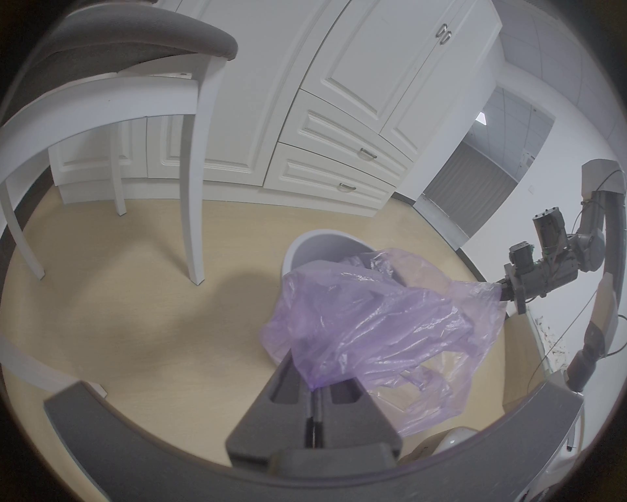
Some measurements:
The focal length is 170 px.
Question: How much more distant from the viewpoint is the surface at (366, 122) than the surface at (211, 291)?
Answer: With the surface at (211, 291) set to zero depth, the surface at (366, 122) sits at 193 mm.

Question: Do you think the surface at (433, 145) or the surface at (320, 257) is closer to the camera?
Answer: Checking the surface at (433, 145) against the surface at (320, 257), the one with less depth is the surface at (320, 257).

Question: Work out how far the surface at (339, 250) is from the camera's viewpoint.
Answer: From where the picture was taken, the surface at (339, 250) is about 317 mm away.

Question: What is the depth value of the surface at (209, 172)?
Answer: The surface at (209, 172) sits 472 mm from the camera.

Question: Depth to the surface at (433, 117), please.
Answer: The image puts the surface at (433, 117) at a depth of 609 mm.

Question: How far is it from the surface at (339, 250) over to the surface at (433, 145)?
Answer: Measured point to point, the surface at (339, 250) and the surface at (433, 145) are 2195 mm apart.

